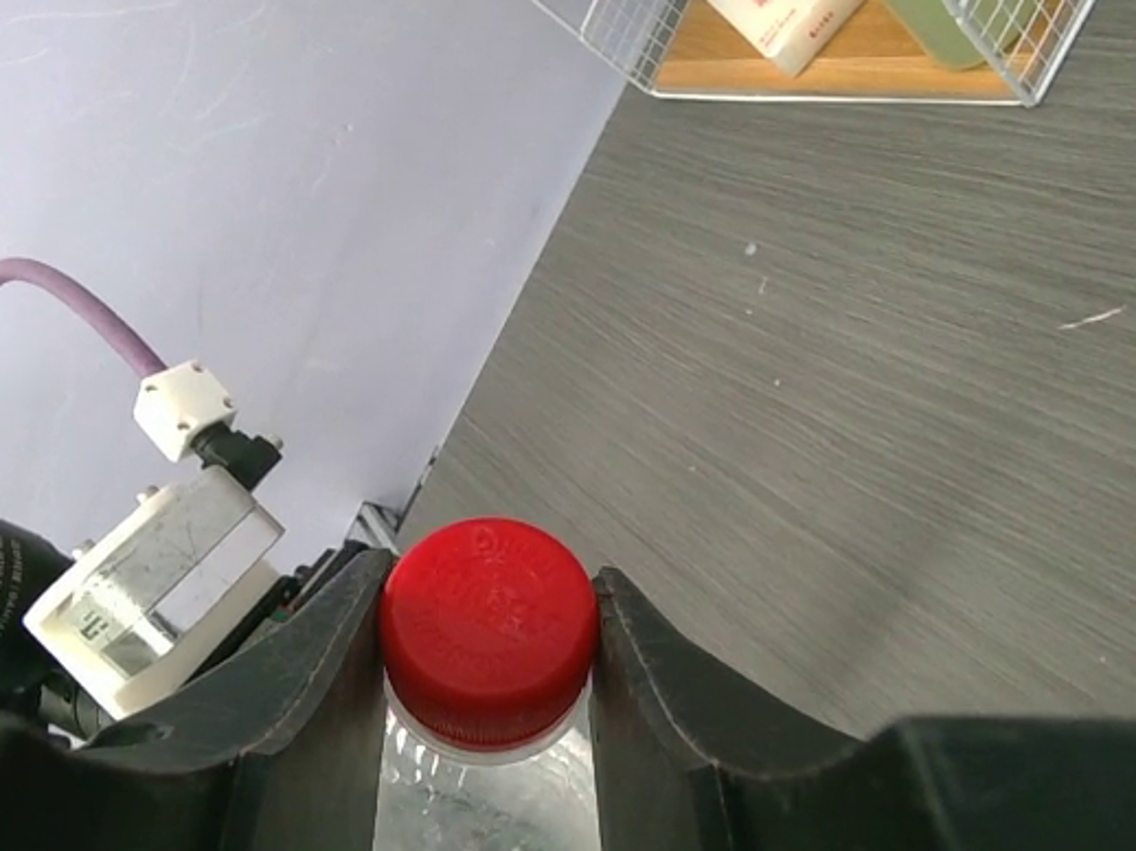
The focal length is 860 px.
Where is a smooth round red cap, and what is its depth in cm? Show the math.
Pixel: (490, 610)
Edges: (489, 518), (489, 749)
Apparent size = 749 - 518 = 231 px
Actual size ≈ 3.3 cm
Depth = focal length · actual size / apparent size = 860 · 3.3 / 231 = 12.3 cm
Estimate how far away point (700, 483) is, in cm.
51.9
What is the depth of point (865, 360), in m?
0.450
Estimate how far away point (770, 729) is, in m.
0.077
